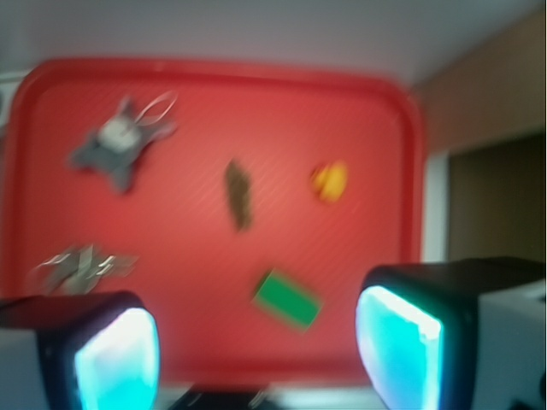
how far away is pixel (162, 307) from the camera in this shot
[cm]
26.4 cm

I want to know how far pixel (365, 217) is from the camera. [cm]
28.5 cm

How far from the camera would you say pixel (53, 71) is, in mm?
255 mm

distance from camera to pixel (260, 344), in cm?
27.2 cm

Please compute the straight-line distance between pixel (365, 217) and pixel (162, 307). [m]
0.217 m

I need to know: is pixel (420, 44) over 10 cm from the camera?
yes

